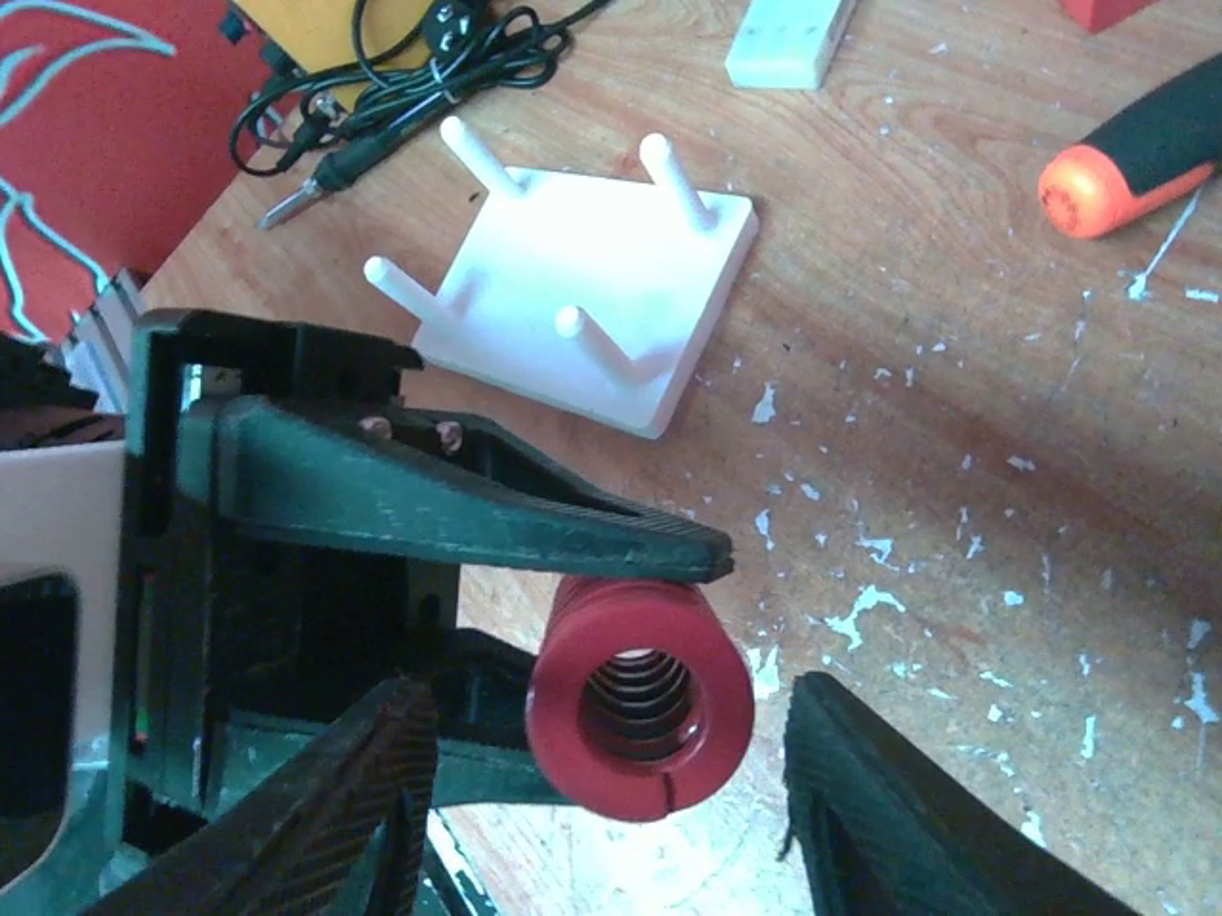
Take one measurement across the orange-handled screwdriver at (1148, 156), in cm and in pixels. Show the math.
True span ≈ 3.5 cm
Edge pixels: (1121, 113), (1173, 197)
Span in pixels = sqrt((1173 - 1121)^2 + (197 - 113)^2) = 99 px
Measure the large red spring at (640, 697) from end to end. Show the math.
True span ≈ 3.1 cm
Edge pixels: (634, 819), (647, 581)
Span in pixels = sqrt((647 - 634)^2 + (819 - 581)^2) = 238 px
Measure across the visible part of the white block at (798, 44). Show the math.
True span ≈ 5.2 cm
Edge pixels: (732, 44), (837, 44)
Span in pixels = 837 - 732 = 105 px
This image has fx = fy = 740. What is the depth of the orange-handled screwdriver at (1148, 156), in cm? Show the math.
Depth = focal length * true span / span in pixels = 740 * 3.5 / 99 = 26.2 cm
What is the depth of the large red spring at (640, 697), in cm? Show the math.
Depth = focal length * true span / span in pixels = 740 * 3.1 / 238 = 9.6 cm
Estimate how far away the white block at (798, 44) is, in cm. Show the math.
Depth = focal length * true span / span in pixels = 740 * 5.2 / 105 = 36.6 cm
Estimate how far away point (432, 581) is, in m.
0.169
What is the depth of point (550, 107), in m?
0.447
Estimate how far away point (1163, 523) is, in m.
0.243
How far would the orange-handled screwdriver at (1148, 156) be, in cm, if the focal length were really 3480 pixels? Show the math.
Depth = focal length * true span / span in pixels = 3480 * 3.5 / 99 = 123.0 cm
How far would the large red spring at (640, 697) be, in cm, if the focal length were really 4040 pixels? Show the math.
Depth = focal length * true span / span in pixels = 4040 * 3.1 / 238 = 52.6 cm
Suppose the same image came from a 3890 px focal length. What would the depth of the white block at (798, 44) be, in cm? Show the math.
Depth = focal length * true span / span in pixels = 3890 * 5.2 / 105 = 192.6 cm
